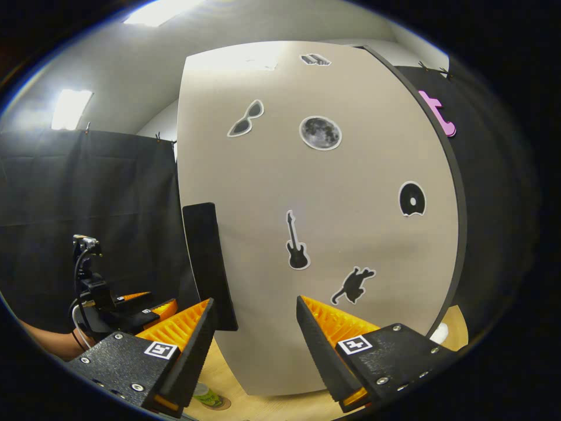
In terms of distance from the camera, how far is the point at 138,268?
2.560 ft

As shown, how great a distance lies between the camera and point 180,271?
759 mm

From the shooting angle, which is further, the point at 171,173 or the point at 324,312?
the point at 171,173

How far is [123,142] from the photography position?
69.4 cm

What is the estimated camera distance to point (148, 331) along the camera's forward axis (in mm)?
66

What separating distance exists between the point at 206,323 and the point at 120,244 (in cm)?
101.3

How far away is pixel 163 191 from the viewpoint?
80.5 centimetres

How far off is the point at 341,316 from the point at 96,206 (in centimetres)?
109.1

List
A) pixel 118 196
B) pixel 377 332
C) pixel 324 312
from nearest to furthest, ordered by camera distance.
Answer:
pixel 377 332
pixel 324 312
pixel 118 196

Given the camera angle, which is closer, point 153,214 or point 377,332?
point 377,332

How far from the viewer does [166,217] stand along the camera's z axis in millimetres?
787

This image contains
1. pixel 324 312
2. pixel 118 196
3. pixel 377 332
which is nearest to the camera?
pixel 377 332

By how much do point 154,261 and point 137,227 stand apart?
246 millimetres

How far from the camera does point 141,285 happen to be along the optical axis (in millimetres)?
758

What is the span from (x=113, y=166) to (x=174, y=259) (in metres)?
0.671

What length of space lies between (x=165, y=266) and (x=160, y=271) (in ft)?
0.163

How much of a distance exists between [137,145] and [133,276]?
0.867m

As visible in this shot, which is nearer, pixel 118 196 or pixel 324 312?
pixel 324 312

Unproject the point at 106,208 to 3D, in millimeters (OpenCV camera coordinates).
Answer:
(-889, -20, 650)

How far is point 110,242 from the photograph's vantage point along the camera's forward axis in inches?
26.03

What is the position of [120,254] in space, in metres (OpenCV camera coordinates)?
(-0.863, 0.276, 0.714)

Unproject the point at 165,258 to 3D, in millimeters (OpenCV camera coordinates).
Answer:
(-568, 272, 772)

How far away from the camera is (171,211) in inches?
31.00
